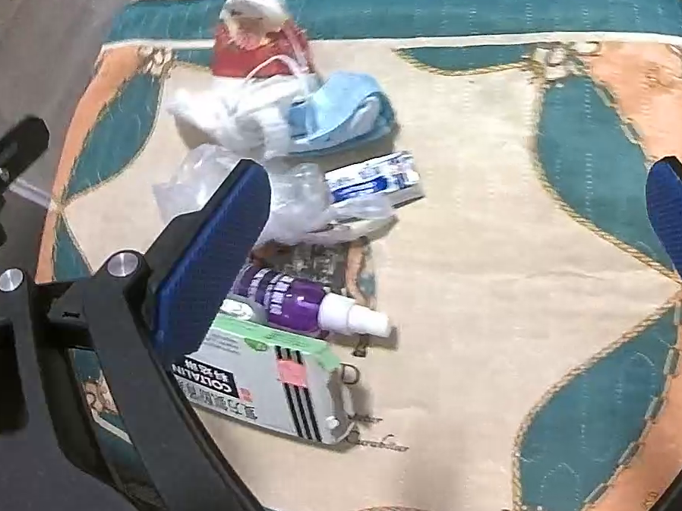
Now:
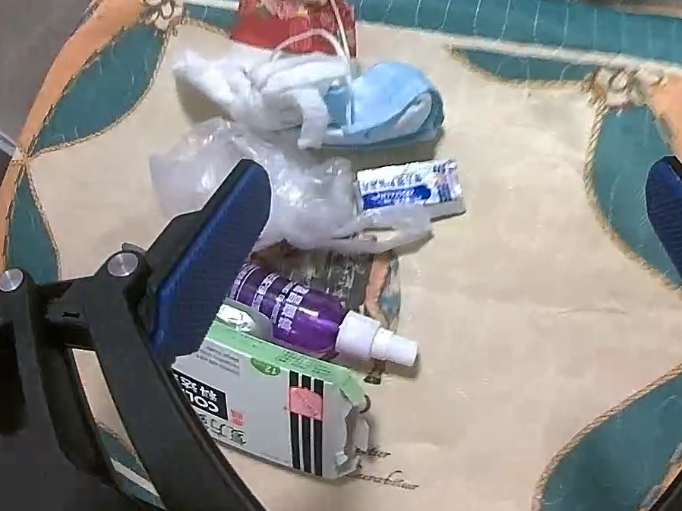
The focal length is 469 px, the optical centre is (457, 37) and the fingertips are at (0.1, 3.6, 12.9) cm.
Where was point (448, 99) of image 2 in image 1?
[398, 97]
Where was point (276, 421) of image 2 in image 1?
[275, 393]
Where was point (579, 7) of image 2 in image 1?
out of view
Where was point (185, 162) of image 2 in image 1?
[181, 185]
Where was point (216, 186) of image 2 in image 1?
[212, 191]
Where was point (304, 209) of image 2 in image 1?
[280, 210]
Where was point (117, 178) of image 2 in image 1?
[137, 209]
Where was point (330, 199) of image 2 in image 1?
[301, 199]
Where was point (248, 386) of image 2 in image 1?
[249, 364]
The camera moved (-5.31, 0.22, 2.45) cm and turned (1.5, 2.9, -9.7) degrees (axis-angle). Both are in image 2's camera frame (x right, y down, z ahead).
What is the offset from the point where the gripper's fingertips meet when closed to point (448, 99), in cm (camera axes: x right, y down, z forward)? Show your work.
Match in image 1: (398, 97)
Lens distortion: small
Corrected for the turn = (398, 97) rotated by (-1.5, -2.9, 9.7) degrees = (363, 97)
Disparity in x = 363 - 448 = -85 px
Pixels from centre = 363 - 457 = -94 px
Depth = (focal length · move right - pixels from centre · move ahead) / disparity = (469 · (-5.31) - (-94) · 2.45) / (-85) = (-2490.39 - (-230.3)) / (-85) = -2260.09 / (-85) = 26.6 cm
Right of the camera = (x - centre x) · depth / focal length = (448 - 457) · 26.6 / 469 = -0.5 cm
Down from the camera = (y - centre y) · depth / focal length = (99 - 37) · 26.6 / 469 = 3.5 cm
From the fingertips = (right, down, depth) - fingertips = (-0.5, 3.5, 26.6) - (0.1, 3.6, 12.9) = (-0.6, -0.1, 13.7) cm
Between the fingers? no
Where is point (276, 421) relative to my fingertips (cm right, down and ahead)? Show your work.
Match in image 1: (275, 393)
Lens distortion: too large to triangulate
Depth by eye ≈ 13.9 cm
Right of the camera ≈ -7.8 cm
Down from the camera ≈ 16.5 cm
From the fingertips = (right, down, depth) - fingertips = (-7.8, 16.5, 13.9) - (0.1, 3.6, 12.9) = (-7.9, 12.9, 1.0) cm
Between the fingers? no
